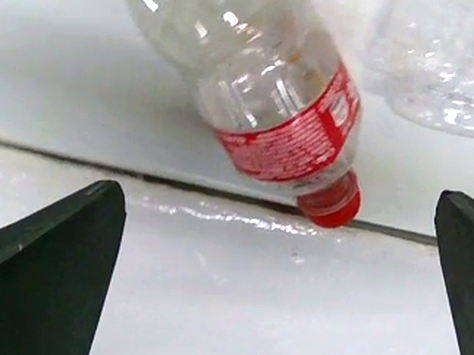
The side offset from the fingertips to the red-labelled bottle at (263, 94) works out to 0.3 inches to the left.
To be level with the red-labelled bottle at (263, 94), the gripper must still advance 2.6 inches.
